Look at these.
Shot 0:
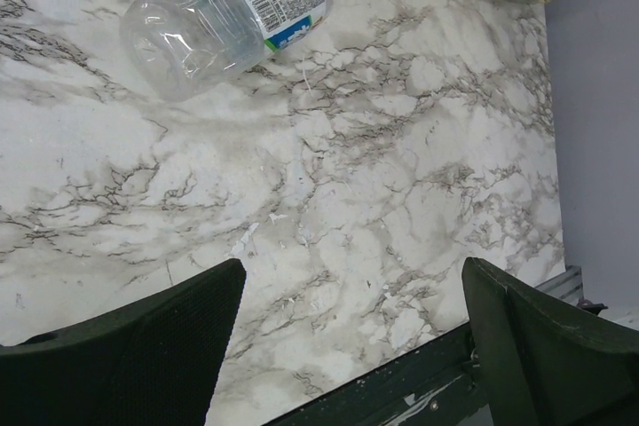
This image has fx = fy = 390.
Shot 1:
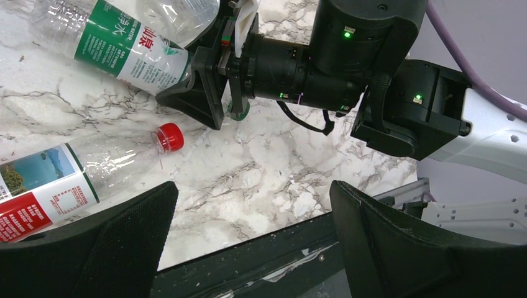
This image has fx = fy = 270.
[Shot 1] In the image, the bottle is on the left.
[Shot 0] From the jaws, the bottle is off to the left as seen in the photo.
